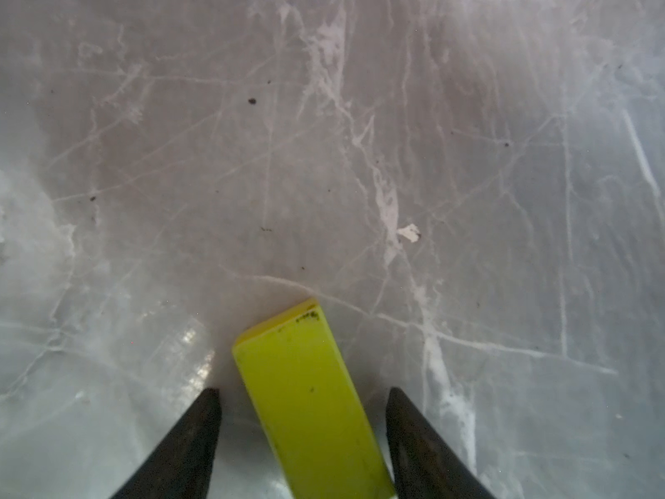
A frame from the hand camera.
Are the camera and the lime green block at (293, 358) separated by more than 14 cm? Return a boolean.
false
